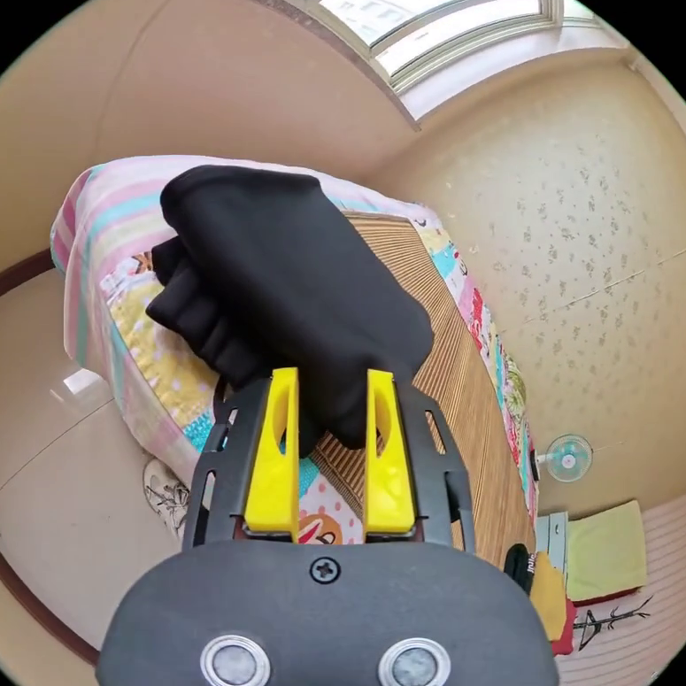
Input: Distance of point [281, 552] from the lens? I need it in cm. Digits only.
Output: 4.2
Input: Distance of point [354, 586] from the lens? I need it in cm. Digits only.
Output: 3.6
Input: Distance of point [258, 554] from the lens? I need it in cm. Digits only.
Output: 4.1
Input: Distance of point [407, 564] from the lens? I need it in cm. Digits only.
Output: 4.0
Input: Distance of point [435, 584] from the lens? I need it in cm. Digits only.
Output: 3.5
